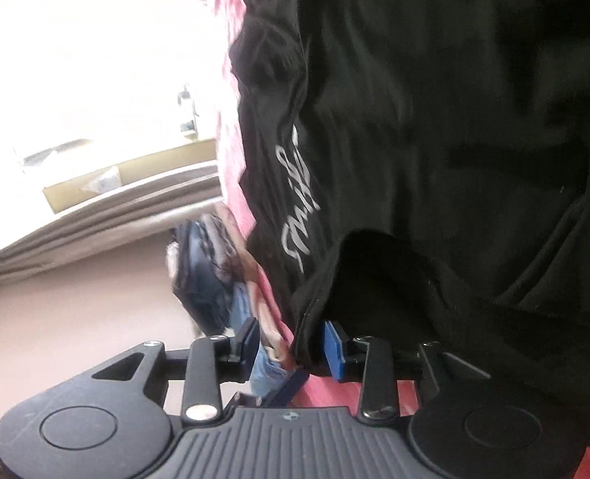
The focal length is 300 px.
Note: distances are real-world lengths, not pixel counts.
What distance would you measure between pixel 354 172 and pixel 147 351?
0.147 meters

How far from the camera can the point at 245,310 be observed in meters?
0.597

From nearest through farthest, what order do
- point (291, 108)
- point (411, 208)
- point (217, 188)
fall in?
point (411, 208) < point (291, 108) < point (217, 188)

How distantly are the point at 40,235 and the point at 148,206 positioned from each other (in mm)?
791

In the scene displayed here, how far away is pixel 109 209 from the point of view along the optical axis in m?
1.554

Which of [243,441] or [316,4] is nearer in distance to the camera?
[243,441]

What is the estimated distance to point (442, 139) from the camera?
0.107 meters

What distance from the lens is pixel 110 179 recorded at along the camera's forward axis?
1776 mm

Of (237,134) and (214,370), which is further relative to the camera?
(237,134)

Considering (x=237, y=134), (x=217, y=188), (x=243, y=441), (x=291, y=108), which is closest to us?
(x=243, y=441)

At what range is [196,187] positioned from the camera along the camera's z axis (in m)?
1.698

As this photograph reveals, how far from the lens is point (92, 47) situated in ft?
5.848

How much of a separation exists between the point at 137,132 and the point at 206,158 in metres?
0.730

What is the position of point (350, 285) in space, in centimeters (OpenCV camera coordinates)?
(3.1, 2.6, 16.9)

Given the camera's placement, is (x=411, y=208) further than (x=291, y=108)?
No

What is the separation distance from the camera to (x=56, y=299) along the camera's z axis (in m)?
1.471

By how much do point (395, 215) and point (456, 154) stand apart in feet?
0.174

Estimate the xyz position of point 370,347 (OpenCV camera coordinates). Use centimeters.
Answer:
(2.4, 3.4, 8.9)

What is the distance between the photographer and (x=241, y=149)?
0.499 m

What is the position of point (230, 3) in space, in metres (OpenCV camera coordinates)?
(-0.093, -0.350, 0.343)

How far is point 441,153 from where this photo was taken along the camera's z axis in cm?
10.9

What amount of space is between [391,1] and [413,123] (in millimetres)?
60

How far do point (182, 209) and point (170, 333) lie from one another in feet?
2.257
